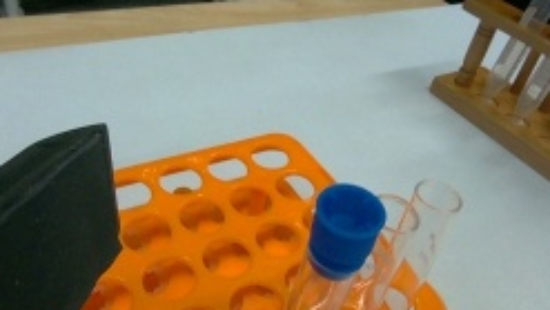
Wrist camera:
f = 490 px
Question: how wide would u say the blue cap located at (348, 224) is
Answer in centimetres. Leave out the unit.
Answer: 1.5

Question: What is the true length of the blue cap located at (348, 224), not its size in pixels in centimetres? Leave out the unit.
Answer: 2.2

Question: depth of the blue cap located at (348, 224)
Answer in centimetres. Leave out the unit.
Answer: 11.0

